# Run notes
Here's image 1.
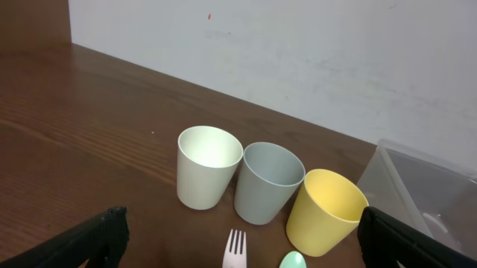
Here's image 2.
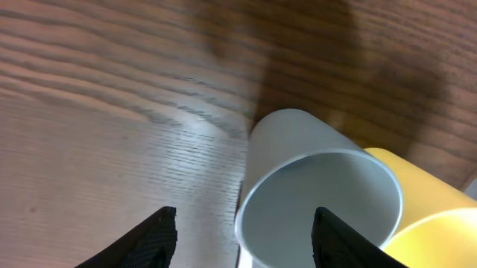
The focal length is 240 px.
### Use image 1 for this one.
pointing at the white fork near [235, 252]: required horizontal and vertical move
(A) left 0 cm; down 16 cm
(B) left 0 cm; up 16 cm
A

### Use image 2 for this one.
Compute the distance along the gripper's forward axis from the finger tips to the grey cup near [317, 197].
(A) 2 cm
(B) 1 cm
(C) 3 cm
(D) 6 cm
D

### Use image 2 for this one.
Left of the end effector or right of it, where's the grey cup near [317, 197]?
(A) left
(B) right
B

